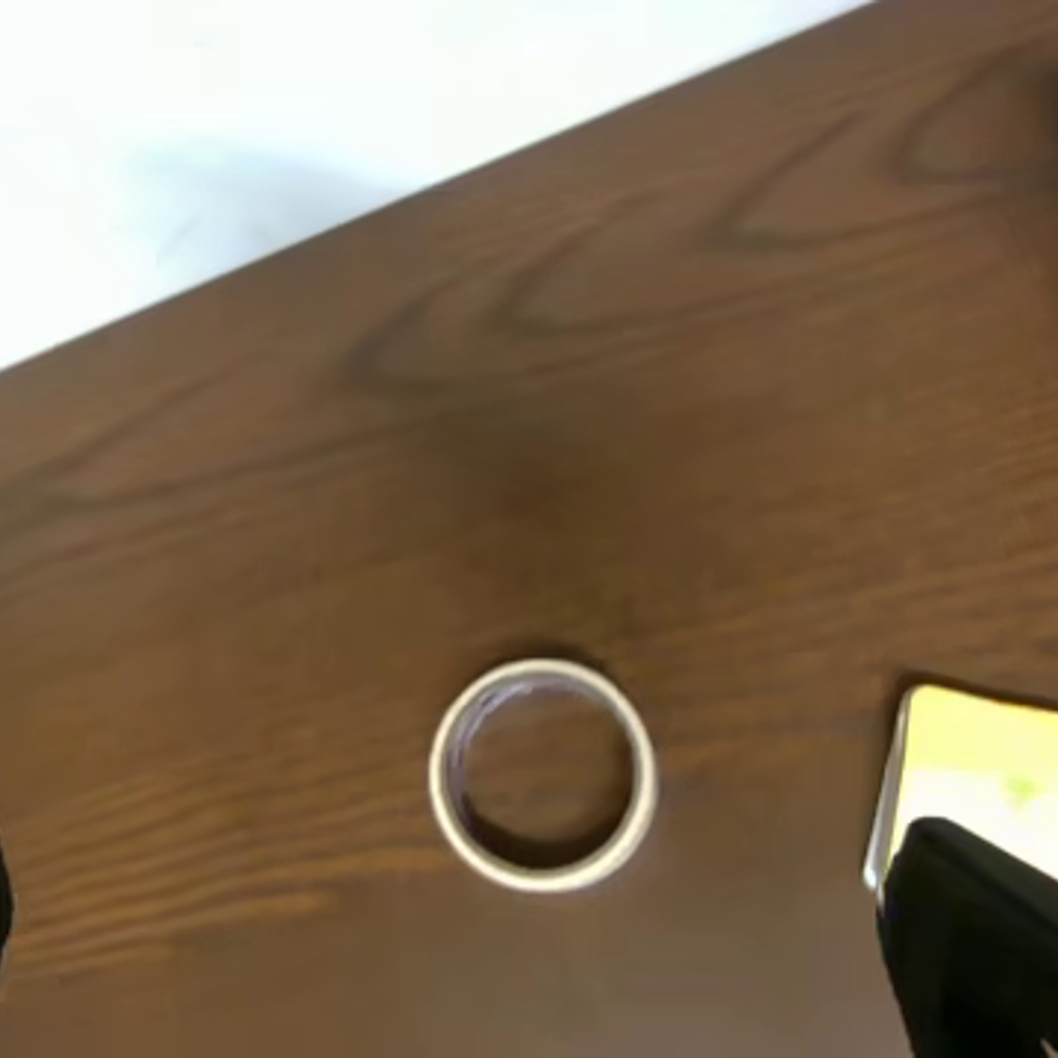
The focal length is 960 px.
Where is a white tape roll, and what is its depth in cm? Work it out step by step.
Pixel: (536, 674)
Edges: (543, 659), (543, 891)
Apparent size = 891 − 659 = 232 px
Actual size ≈ 9.1 cm
Depth = focal length × actual size / apparent size = 960 × 9.1 / 232 = 37.7 cm
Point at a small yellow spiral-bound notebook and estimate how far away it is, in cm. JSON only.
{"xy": [1000, 765], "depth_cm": 34.2}
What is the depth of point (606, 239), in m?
0.496
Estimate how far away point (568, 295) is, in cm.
49.0
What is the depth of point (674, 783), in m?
0.389
